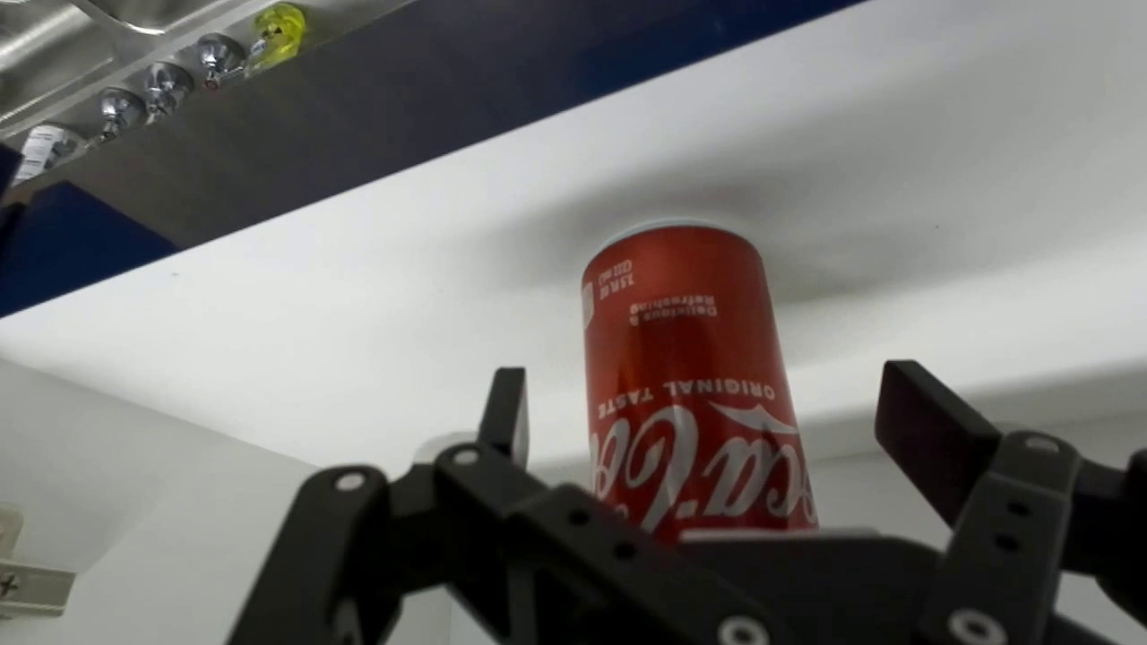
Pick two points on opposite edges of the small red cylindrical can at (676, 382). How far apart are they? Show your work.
Real size ≈ 5.3 cm
Edge pixels: (588, 392), (784, 372)
Apparent size = √((784 − 588)² + (392 − 372)²) = 197 px
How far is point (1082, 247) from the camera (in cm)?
20.7
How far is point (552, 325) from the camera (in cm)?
24.2
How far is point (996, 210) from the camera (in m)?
0.19
